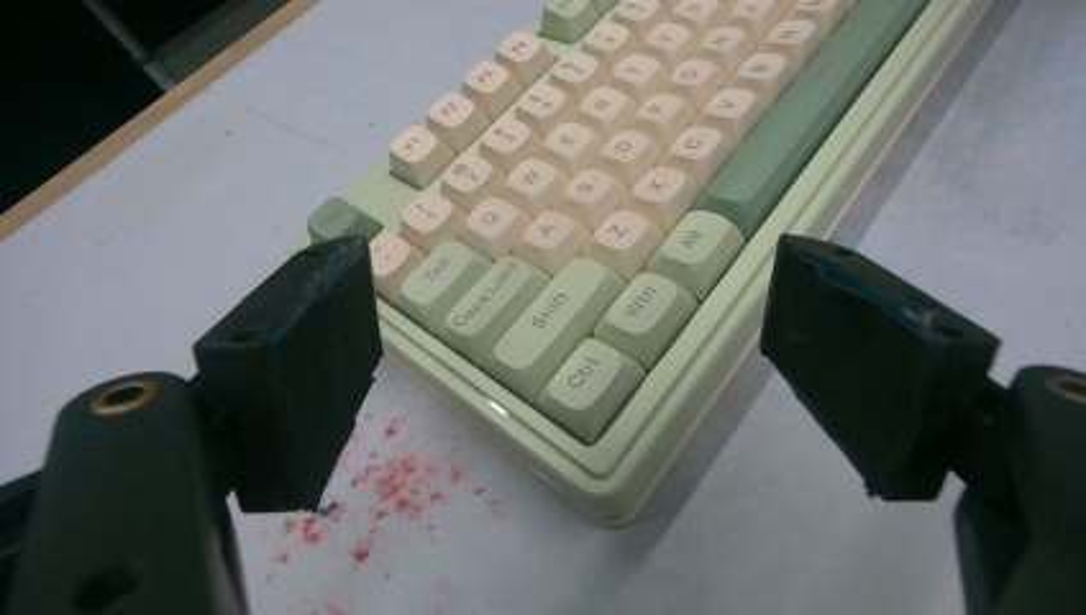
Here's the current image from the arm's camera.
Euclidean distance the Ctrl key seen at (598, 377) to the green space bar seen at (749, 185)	6.9 centimeters
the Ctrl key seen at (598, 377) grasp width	1.7 centimeters
